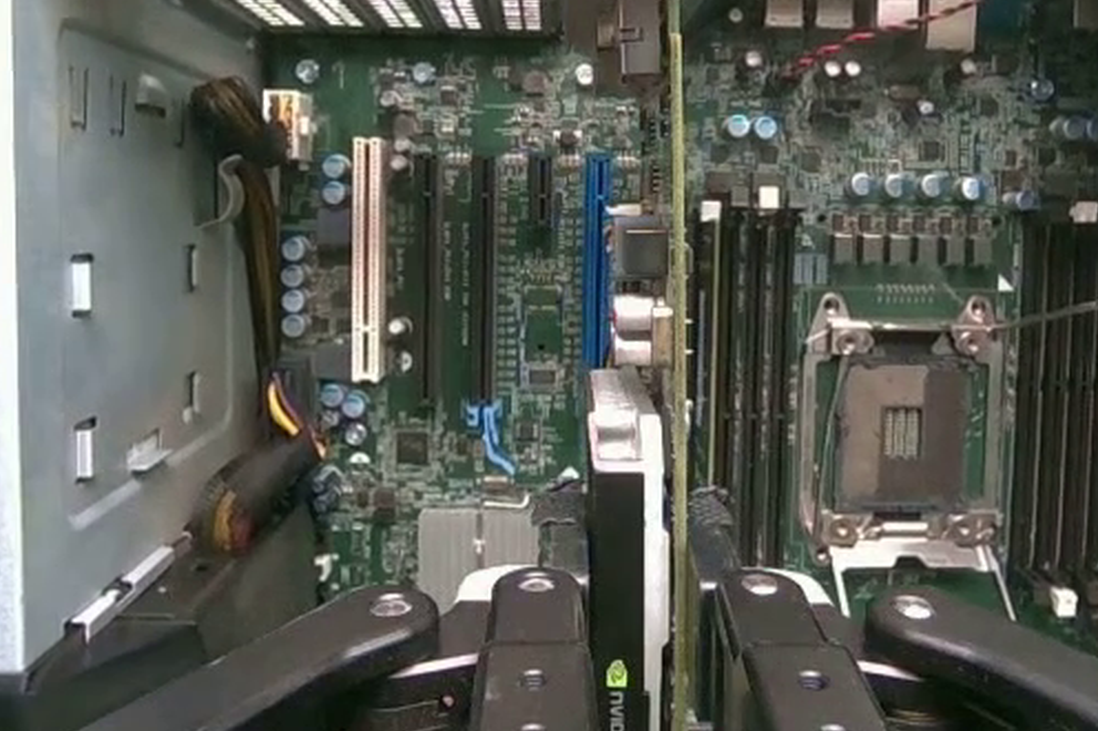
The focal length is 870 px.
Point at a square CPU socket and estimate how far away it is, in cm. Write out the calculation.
Position in the image: (904, 413)
Edges: (905, 364), (905, 512)
Size in the image = 512 - 364 = 148 px
Actual size ≈ 5.6 cm
Distance = focal length × actual size / size in the image = 870 × 5.6 / 148 = 32.9 cm
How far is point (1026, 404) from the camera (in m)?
0.323
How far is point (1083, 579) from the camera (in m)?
0.319
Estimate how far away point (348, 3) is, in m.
0.267
